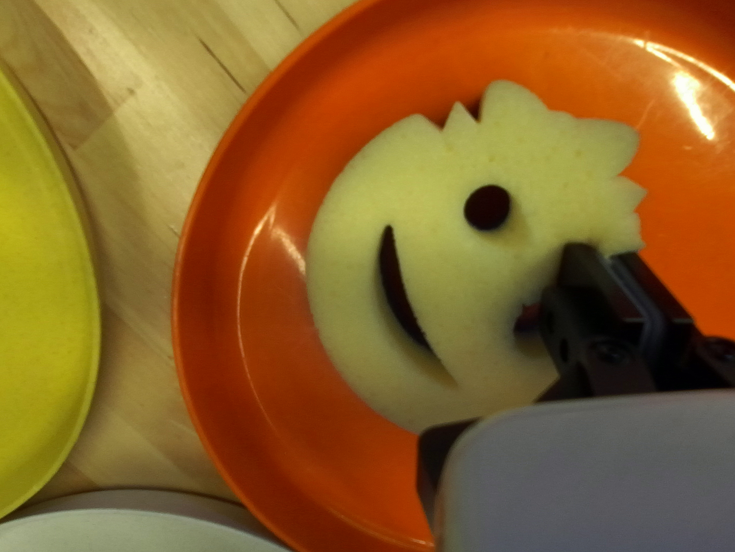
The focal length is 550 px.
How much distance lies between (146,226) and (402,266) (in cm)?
10.1

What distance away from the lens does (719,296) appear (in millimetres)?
201

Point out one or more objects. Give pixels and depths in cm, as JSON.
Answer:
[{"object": "likely tear-prone fringe", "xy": [593, 143], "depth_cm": 14.8}]

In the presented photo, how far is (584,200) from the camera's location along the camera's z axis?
150 millimetres

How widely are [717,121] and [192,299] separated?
0.610 feet

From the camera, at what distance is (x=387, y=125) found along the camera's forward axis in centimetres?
18.2

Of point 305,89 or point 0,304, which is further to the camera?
point 0,304

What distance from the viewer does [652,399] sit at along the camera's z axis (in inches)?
3.08

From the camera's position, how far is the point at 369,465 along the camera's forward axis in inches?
9.11

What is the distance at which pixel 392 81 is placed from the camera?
17.7 centimetres

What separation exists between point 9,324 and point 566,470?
0.717ft

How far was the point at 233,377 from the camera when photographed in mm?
213

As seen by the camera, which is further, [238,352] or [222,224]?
[238,352]

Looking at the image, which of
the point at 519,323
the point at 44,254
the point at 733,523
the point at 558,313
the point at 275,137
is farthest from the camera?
the point at 44,254

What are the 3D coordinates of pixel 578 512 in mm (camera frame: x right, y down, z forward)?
(25, 28, 64)

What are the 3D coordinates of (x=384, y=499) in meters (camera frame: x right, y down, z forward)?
(0.007, 0.098, 0.236)

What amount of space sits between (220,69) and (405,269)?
9.1 centimetres

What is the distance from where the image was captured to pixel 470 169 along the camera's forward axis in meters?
0.15
